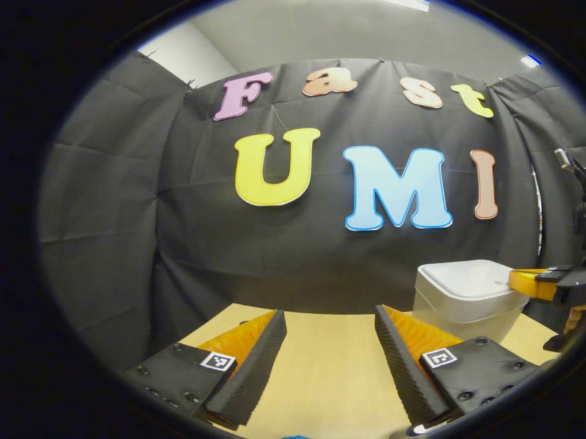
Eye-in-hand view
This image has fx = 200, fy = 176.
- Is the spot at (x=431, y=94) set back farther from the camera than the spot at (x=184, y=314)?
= no
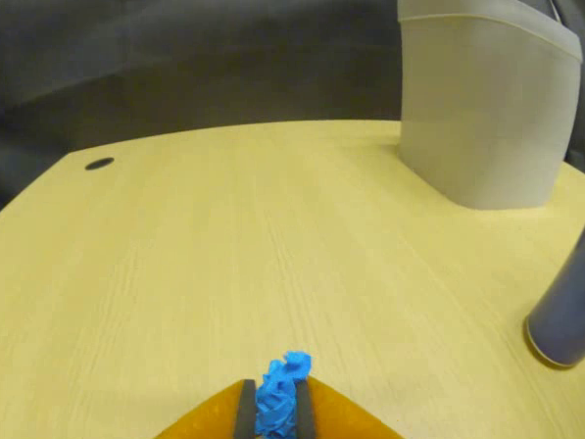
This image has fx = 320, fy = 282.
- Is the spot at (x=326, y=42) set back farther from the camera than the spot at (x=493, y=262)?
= yes
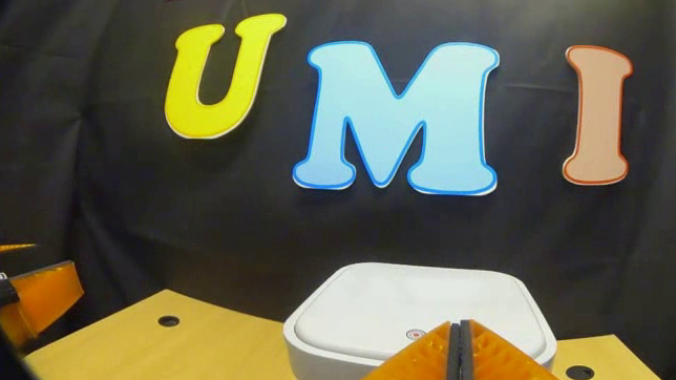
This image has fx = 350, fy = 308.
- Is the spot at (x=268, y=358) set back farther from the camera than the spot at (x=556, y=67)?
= yes
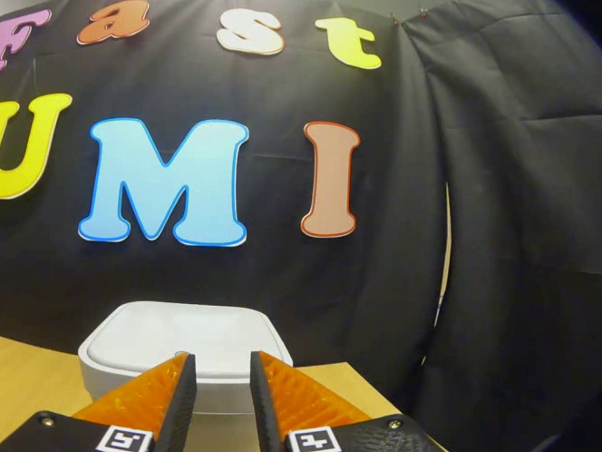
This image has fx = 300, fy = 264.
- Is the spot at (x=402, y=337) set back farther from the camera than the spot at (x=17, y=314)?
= yes
